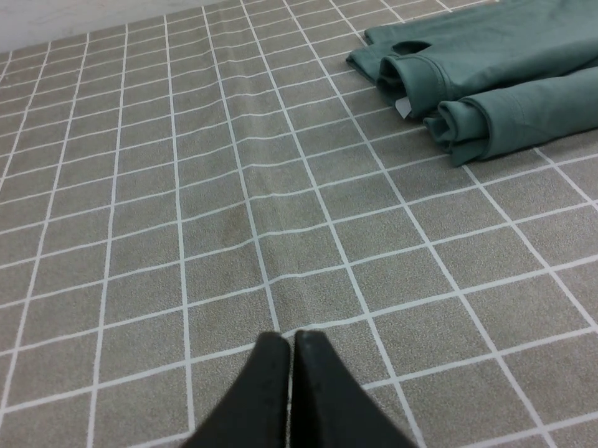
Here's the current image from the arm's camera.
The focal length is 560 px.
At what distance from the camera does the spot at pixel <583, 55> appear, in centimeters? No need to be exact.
That's 39 cm.
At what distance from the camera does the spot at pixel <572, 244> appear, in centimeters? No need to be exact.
That's 31 cm.
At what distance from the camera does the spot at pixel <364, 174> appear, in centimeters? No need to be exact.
That's 39 cm.
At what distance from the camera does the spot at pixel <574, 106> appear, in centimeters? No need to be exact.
That's 37 cm.
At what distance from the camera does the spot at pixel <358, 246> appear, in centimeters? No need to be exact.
That's 33 cm.
